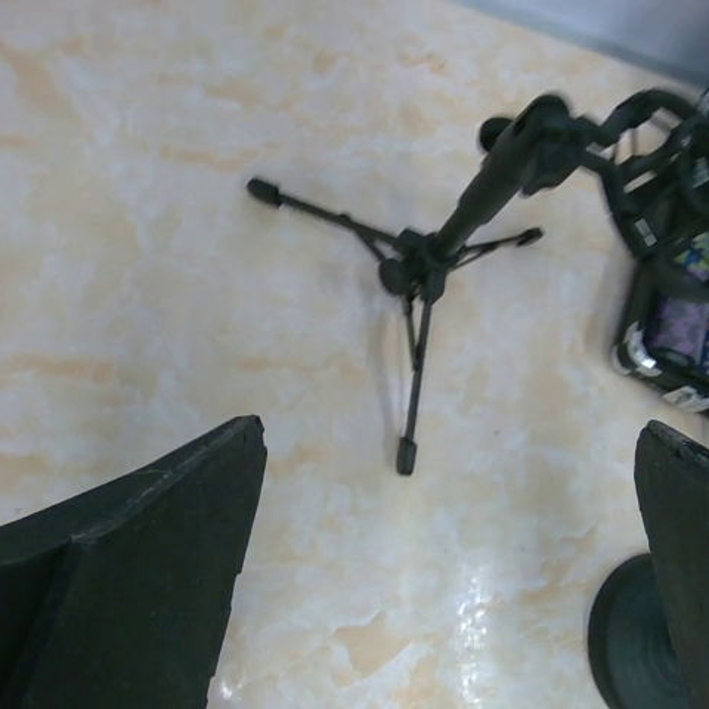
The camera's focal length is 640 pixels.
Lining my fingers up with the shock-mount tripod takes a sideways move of 37 millimeters to the right.
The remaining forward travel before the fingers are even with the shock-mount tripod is 130 millimeters.
